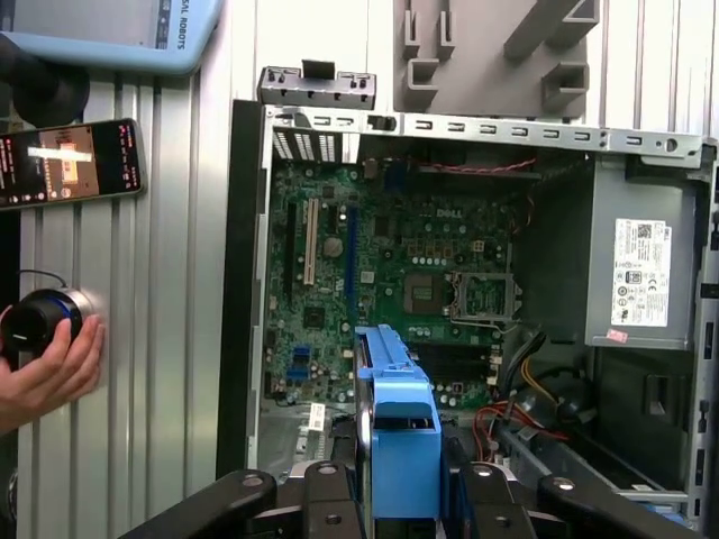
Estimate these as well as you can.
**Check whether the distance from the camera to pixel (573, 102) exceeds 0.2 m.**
yes

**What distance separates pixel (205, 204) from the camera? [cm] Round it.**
47 cm

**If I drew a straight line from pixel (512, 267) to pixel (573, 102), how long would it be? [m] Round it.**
0.19 m

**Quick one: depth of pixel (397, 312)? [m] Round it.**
0.46 m

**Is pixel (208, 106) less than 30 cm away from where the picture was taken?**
no

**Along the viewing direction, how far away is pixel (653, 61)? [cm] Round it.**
48 cm

